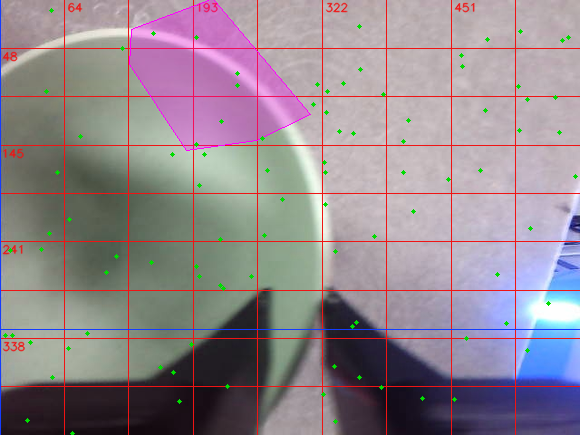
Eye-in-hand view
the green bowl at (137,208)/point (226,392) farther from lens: the green bowl at (137,208)
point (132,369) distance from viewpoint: 177 millimetres
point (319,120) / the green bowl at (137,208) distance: 127 millimetres
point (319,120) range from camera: 265 millimetres
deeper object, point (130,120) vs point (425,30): point (425,30)
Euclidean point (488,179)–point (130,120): 210 millimetres
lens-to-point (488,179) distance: 261 millimetres
